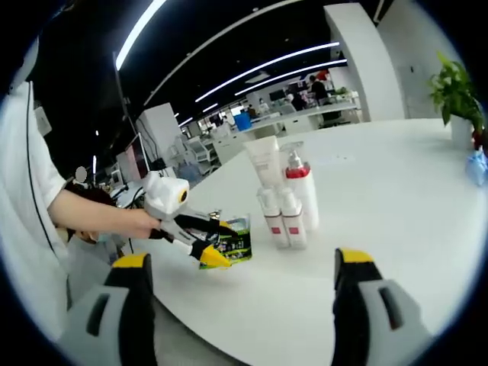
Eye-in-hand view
What's the actual width across the small bottle @ (292, 213), in centimetres?
2.9 cm.
Where along the depth axis is the small bottle @ (292, 213), counting from the camera, in centimetres?
21.4 cm.
